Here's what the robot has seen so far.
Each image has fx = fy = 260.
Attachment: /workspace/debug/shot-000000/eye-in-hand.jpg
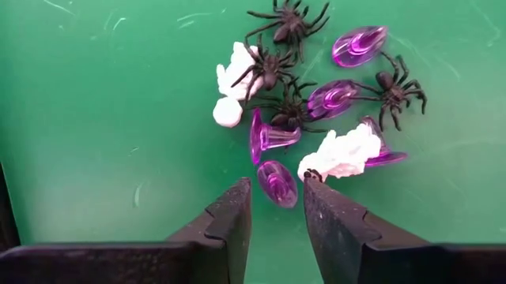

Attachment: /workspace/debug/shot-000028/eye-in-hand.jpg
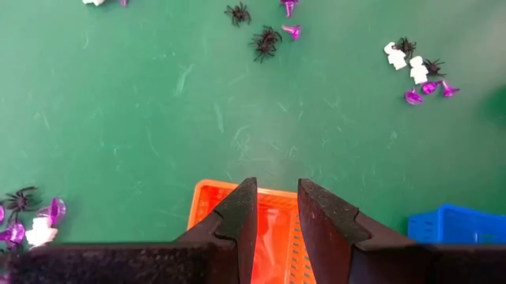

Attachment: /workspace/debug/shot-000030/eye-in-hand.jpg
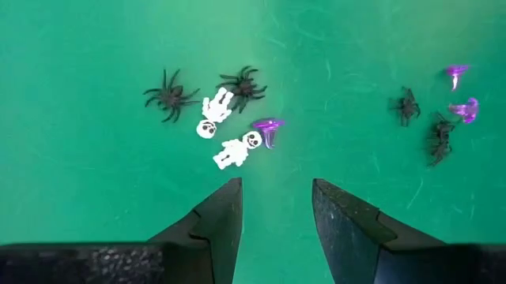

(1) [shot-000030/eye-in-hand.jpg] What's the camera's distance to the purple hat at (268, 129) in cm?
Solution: 18.7 cm
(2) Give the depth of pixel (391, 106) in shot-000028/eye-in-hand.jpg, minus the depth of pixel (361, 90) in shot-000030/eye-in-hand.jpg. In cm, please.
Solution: 10.6 cm
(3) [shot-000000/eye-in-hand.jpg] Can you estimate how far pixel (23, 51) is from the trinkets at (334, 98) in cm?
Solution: 14.8 cm
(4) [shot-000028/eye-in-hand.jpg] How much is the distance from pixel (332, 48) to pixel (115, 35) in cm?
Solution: 25.5 cm
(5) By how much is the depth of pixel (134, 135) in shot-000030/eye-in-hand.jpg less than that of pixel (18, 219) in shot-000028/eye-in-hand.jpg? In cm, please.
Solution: 6.7 cm
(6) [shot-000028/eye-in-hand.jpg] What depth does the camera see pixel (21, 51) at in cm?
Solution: 26.1 cm
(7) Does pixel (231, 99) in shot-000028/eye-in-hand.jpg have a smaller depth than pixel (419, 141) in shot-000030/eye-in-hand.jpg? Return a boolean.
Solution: False
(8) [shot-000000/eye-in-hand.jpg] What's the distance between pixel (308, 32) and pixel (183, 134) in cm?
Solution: 7.4 cm
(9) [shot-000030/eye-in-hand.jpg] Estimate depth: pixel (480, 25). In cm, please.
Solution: 24.6 cm
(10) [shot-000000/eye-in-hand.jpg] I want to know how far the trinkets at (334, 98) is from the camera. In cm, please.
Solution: 11.1 cm
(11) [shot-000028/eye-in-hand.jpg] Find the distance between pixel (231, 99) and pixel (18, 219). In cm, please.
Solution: 22.9 cm
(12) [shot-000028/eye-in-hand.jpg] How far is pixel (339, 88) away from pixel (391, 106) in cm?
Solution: 7.2 cm
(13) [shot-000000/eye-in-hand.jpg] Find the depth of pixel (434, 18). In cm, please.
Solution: 11.1 cm
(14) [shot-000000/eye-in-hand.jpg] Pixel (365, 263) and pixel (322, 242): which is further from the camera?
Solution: Pixel (322, 242)
